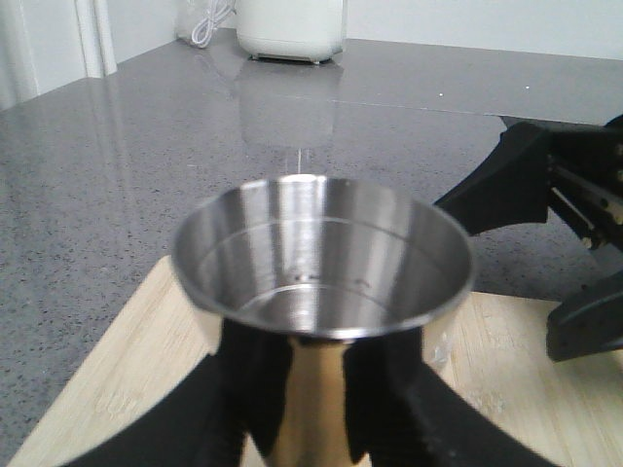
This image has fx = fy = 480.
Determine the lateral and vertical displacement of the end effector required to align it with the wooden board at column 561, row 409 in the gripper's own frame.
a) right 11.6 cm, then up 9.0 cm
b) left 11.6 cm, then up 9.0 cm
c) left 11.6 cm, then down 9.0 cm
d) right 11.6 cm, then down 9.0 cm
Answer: d) right 11.6 cm, then down 9.0 cm
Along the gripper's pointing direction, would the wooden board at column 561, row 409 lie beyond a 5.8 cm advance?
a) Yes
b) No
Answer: a) Yes
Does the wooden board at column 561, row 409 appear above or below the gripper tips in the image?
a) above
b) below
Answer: b) below
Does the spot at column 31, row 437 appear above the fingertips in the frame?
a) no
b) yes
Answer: a) no
